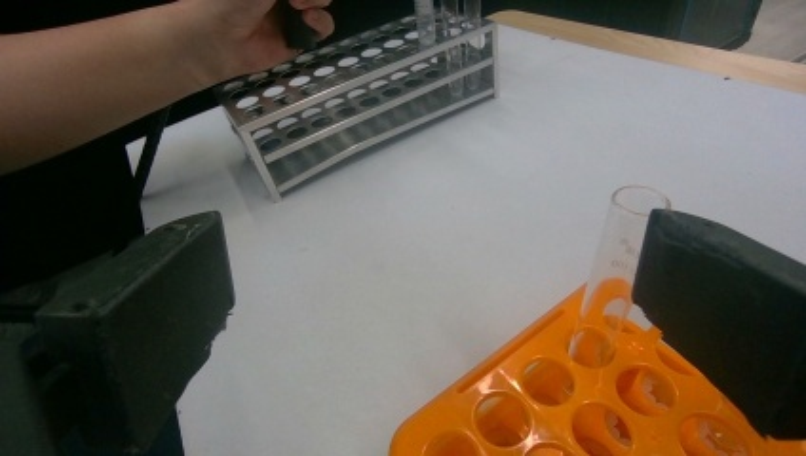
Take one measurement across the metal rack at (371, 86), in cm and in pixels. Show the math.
Real size ≈ 24.3 cm
Edge pixels: (244, 145), (495, 25)
Size in pixels = √((495 - 244)² + (145 - 25)²) = 278 px
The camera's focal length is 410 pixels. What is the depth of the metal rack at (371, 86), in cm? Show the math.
Depth = focal length · real size / size in pixels = 410 · 24.3 / 278 = 35.8 cm
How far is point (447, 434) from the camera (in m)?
0.142
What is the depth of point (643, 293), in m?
0.085
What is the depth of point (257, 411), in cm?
21.4
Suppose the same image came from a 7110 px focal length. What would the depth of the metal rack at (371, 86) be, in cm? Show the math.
Depth = focal length · real size / size in pixels = 7110 · 24.3 / 278 = 621.5 cm
